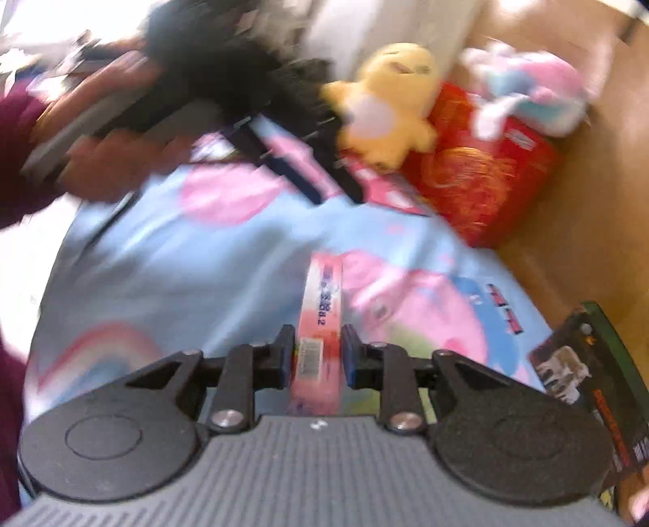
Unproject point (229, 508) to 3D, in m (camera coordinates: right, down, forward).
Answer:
(-0.013, 0.038, 0.033)

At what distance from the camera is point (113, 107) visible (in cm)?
11.1

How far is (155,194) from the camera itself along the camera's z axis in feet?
0.792

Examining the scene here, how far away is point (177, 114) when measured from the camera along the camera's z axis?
13.2 centimetres

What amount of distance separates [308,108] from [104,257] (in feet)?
0.549

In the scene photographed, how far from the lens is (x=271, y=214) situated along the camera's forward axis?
0.271 metres

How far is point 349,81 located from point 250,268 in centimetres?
60.7

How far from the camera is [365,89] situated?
400 millimetres

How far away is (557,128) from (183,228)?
1.536 ft

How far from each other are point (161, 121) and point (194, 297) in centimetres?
10.7

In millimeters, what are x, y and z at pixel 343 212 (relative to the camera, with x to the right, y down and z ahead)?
(28, -49, 318)

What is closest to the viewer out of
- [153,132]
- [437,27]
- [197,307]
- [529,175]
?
[153,132]

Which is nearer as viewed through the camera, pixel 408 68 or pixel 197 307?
pixel 197 307

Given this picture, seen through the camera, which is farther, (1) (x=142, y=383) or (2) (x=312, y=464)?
(1) (x=142, y=383)

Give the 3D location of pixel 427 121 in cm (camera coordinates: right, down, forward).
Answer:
(18.1, -22.6, 43.3)

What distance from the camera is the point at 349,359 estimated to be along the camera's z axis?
0.316 feet

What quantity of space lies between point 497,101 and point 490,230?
0.189 metres

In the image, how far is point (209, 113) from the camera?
142 mm

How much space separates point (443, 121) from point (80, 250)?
48.8 centimetres

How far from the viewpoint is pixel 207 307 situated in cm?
17.6

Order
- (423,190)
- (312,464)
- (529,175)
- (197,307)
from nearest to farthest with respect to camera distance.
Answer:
(312,464) → (197,307) → (529,175) → (423,190)

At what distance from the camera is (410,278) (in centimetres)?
26.7

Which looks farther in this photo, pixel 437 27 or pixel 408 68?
pixel 437 27
